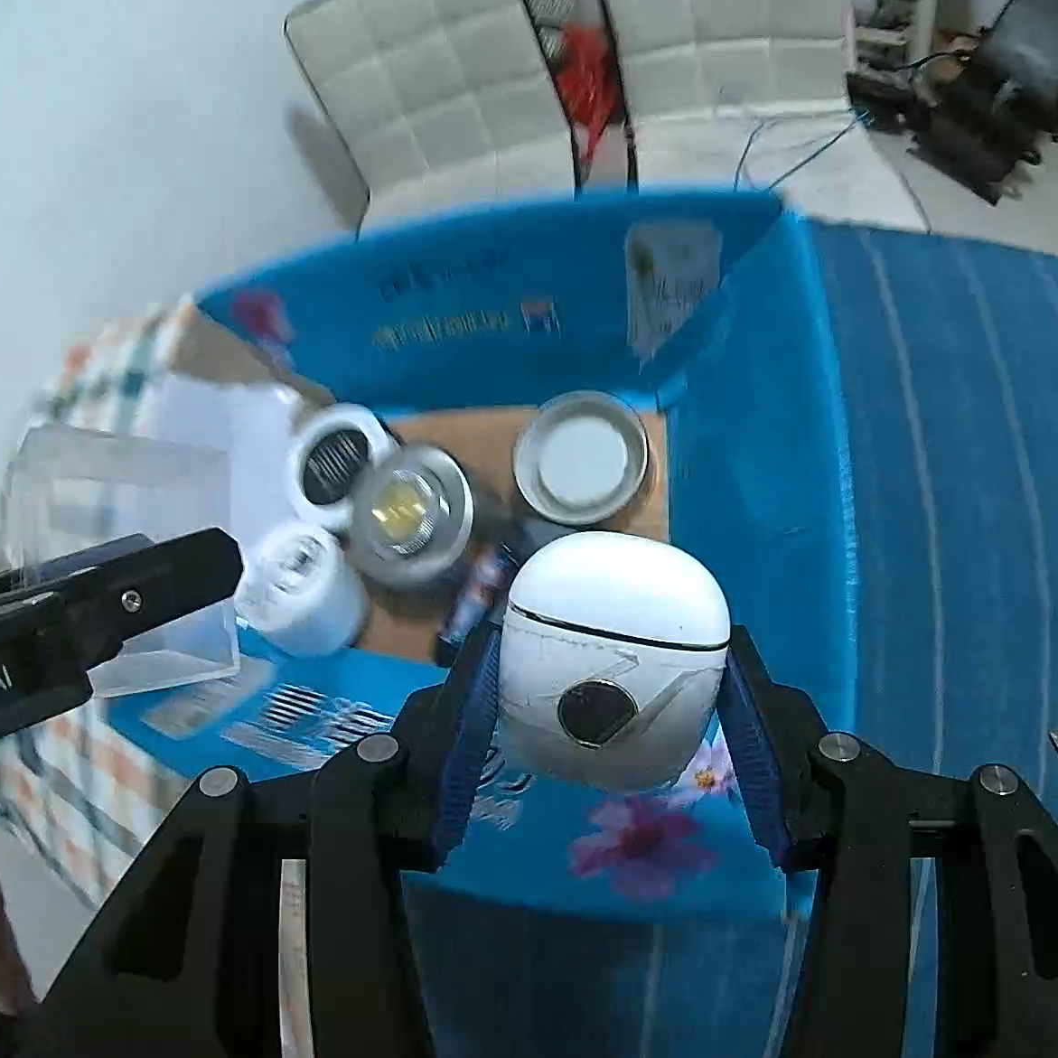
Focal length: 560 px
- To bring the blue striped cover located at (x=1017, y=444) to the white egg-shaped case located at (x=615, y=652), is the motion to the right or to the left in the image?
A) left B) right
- A)
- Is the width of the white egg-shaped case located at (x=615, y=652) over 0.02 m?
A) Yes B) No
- A)
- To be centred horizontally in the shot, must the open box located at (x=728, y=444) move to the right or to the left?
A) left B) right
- A)
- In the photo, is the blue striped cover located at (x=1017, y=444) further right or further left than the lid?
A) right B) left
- A)
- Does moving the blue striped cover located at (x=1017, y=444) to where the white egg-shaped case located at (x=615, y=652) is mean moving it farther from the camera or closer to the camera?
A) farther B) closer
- B)
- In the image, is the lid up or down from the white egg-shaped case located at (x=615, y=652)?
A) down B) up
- B)
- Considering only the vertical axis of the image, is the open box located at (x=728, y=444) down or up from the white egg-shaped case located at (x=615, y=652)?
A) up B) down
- A)
